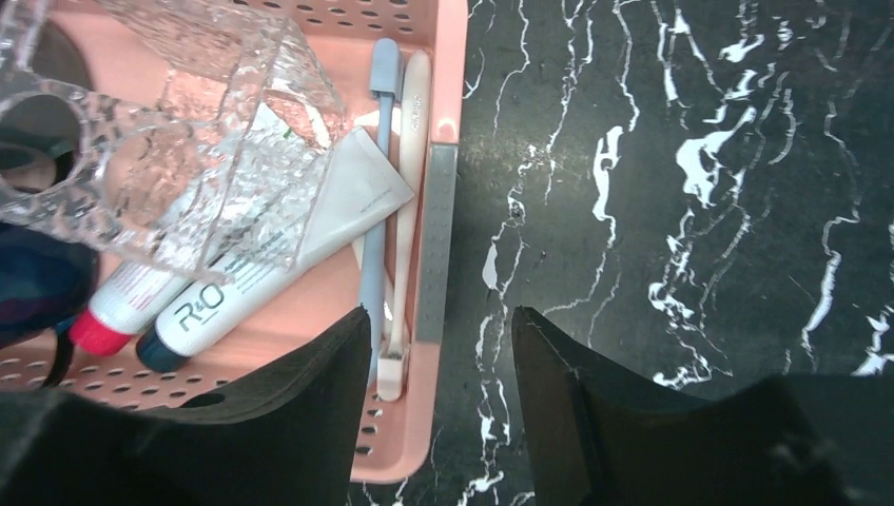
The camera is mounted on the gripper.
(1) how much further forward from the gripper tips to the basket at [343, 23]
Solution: The basket at [343, 23] is 0.146 m ahead.
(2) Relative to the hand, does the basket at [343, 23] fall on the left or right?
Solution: Left, as far as I can tell.
